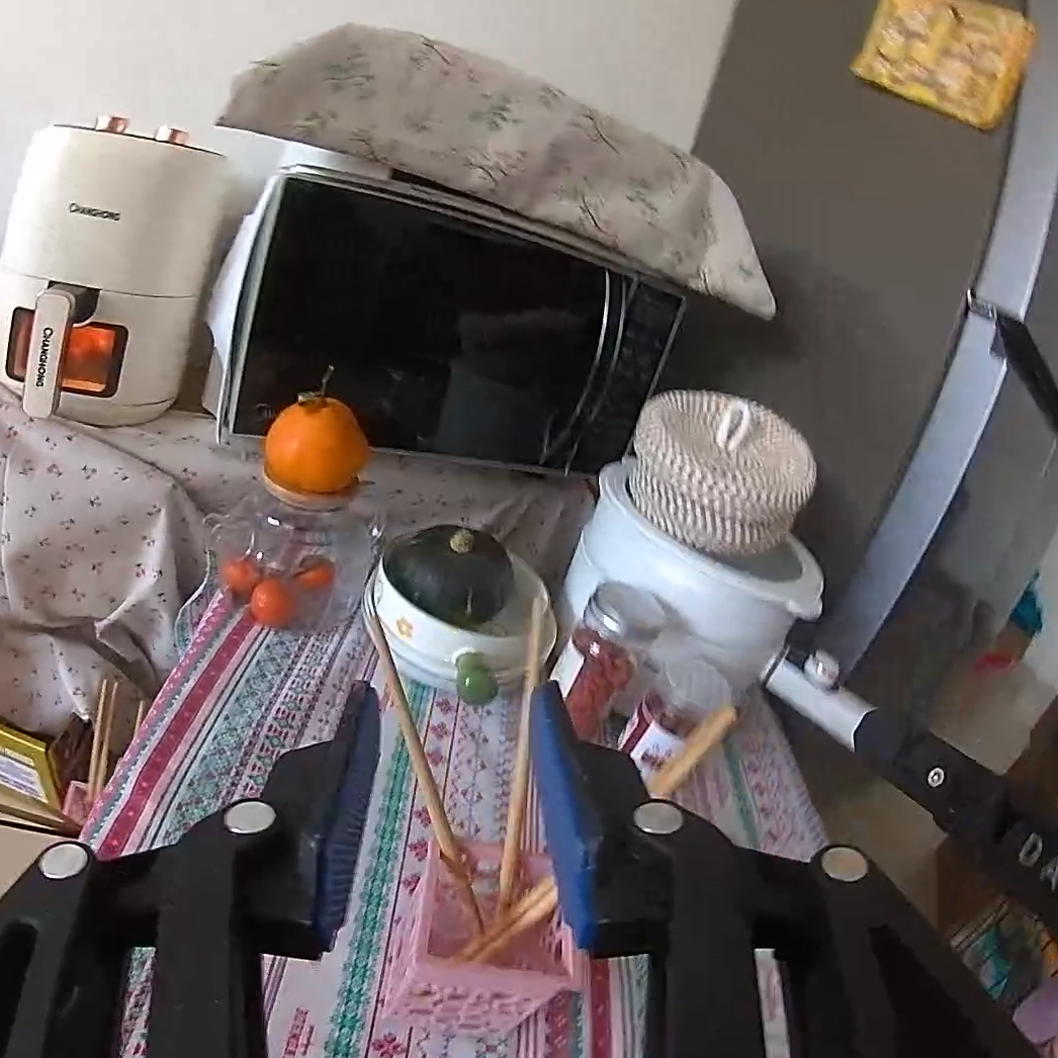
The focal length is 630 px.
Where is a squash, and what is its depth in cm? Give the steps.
Pixel: (455, 572)
Endpoints: (397, 540), (507, 601)
Size in the image = sqrt((507 - 397)**2 + (601 - 540)**2) = 126 px
Physical size ~ 10.7 cm
Distance from the camera = focal length * physical size / size in the image = 630 * 10.7 / 126 = 53.5 cm
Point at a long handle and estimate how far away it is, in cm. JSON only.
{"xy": [56, 303], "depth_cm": 42.9}
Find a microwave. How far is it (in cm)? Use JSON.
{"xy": [483, 335], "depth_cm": 58.8}
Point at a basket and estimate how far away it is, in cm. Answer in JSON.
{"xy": [724, 476], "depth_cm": 43.9}
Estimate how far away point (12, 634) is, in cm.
60.5
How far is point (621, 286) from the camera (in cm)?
59.9
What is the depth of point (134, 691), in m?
0.643
